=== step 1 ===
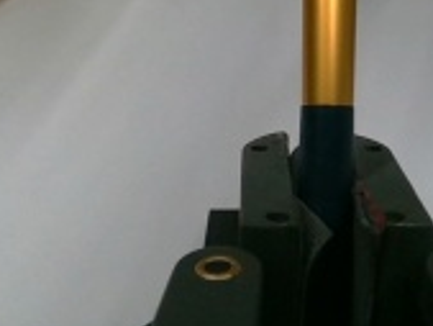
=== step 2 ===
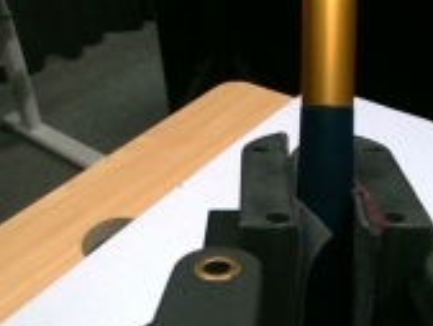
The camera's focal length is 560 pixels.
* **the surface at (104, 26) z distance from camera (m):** 2.395
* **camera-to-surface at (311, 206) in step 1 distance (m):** 0.087
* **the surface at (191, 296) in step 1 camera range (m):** 0.065
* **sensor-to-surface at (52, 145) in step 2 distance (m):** 1.733
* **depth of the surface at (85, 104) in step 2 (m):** 1.996
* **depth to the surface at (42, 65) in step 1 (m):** 0.189
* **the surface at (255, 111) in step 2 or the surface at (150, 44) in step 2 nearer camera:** surface at (255, 111) in step 2
